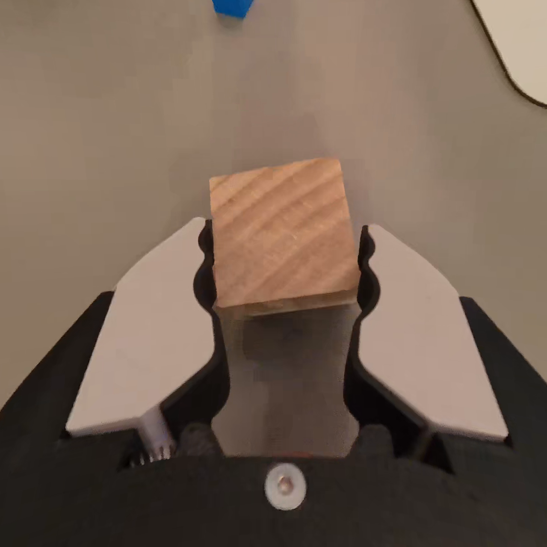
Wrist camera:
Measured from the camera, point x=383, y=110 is 0.19 m away.
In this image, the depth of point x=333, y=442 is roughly 0.16 m.
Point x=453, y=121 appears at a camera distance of 0.18 m.
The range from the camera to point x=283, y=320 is 0.17 m.
